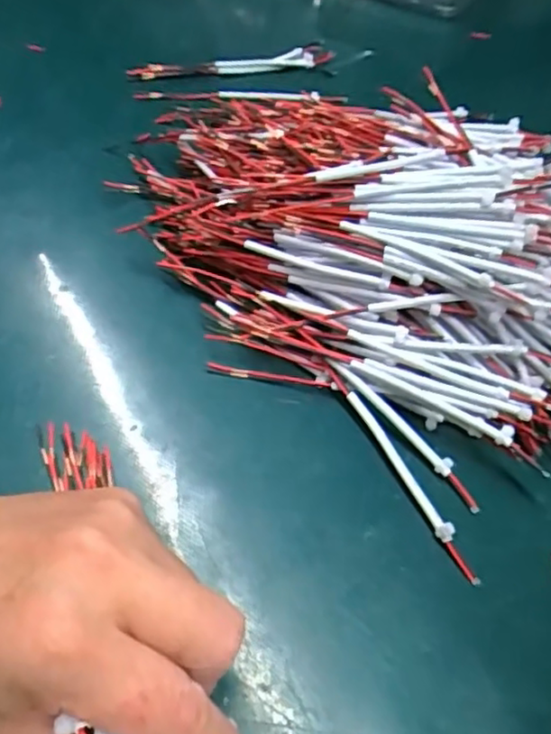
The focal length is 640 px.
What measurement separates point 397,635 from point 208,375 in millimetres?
140

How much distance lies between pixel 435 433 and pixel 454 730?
0.118m

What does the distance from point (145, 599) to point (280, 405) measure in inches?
5.29

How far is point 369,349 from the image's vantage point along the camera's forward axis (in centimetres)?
30.4

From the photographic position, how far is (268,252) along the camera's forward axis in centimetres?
31.7

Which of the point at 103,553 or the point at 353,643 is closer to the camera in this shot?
the point at 103,553

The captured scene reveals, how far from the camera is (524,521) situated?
280mm

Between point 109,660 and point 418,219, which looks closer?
point 109,660

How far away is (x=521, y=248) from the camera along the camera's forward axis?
29.0 cm

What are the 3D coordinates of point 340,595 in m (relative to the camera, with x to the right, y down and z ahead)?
(0.025, 0.089, 0.258)

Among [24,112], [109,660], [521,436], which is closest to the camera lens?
[109,660]

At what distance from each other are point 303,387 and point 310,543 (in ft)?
0.249

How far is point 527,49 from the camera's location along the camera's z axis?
65.6cm

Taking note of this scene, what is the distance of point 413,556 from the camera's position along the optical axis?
10.60 inches

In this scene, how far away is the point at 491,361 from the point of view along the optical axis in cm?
29.8

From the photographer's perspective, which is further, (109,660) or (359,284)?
(359,284)

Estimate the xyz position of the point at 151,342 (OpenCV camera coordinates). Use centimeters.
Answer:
(-6.5, -1.3, 32.9)

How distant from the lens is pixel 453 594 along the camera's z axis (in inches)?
10.31

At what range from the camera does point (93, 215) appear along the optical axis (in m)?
0.373

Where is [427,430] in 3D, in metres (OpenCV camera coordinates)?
(0.070, 0.029, 0.303)

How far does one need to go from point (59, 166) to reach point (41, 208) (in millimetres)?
38

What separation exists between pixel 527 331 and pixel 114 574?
0.214m

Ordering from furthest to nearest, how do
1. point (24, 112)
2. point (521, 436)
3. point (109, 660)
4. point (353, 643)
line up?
1. point (24, 112)
2. point (521, 436)
3. point (353, 643)
4. point (109, 660)
